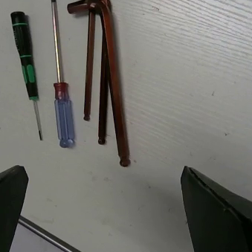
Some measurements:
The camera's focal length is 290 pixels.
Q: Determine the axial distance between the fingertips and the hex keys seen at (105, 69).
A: 171 millimetres ahead.
